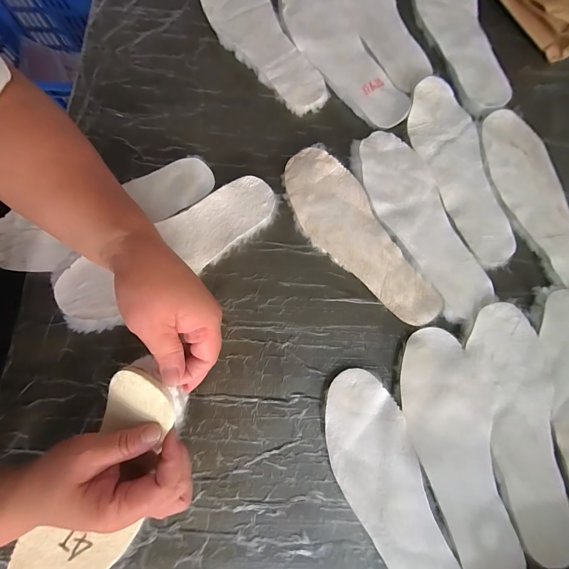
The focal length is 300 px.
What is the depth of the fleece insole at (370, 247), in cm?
35.7
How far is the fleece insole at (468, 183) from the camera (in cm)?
38.3
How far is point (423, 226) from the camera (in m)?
0.363
